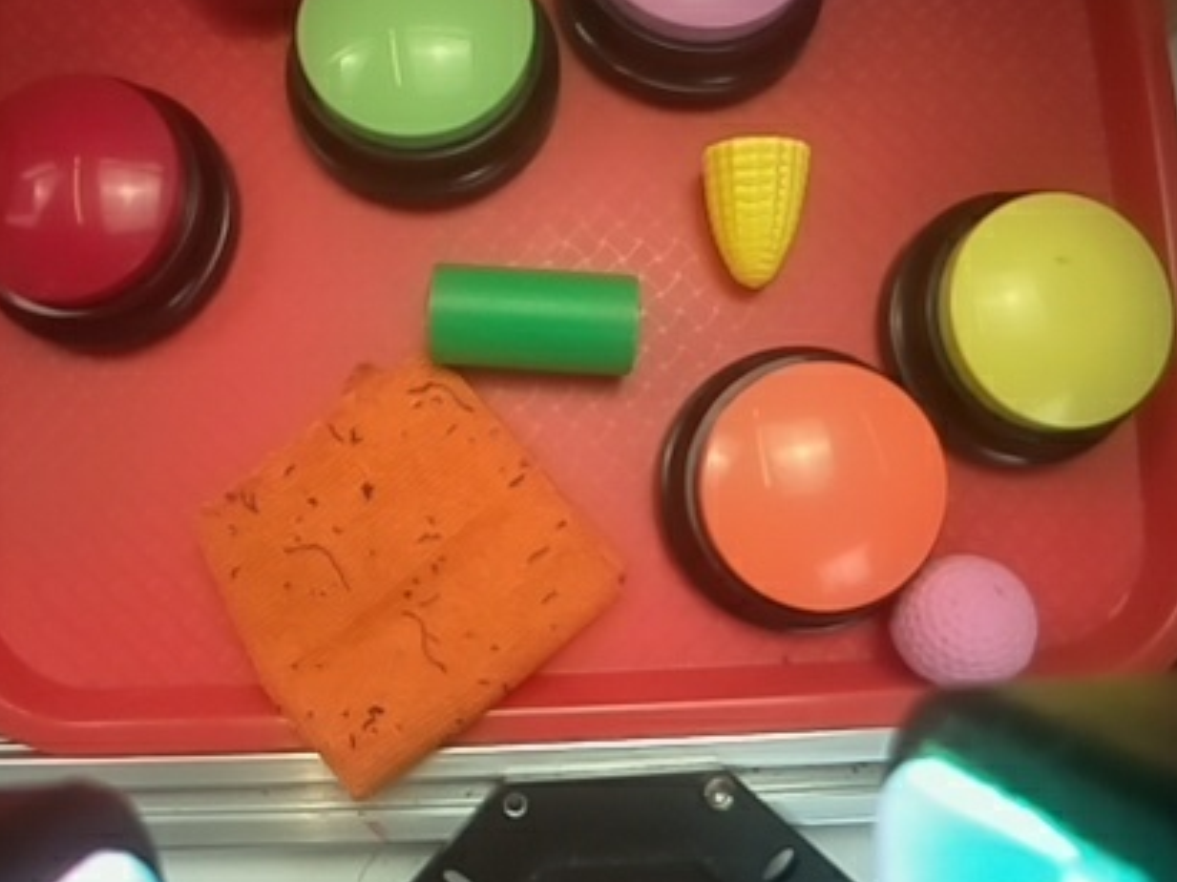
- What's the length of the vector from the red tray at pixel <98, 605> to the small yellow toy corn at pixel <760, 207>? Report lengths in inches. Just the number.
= 9.5
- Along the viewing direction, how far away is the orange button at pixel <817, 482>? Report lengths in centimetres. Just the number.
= 26.2
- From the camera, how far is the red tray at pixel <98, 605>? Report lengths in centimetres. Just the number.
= 29.8
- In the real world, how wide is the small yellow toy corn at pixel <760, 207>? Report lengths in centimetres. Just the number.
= 2.8
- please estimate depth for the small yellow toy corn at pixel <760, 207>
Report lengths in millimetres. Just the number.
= 282
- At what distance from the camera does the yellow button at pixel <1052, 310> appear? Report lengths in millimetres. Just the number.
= 262
